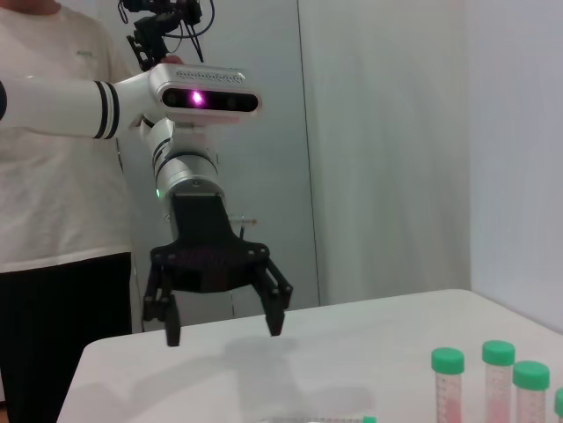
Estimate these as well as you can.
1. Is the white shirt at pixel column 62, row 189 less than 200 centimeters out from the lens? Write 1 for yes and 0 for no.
1
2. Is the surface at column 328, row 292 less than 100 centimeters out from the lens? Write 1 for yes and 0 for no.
0
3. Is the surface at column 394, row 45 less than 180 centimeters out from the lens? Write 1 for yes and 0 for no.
1
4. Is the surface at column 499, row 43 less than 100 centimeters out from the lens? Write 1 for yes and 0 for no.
1
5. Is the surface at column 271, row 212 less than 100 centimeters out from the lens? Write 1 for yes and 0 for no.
0
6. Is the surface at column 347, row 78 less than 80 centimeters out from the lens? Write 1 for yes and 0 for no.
0
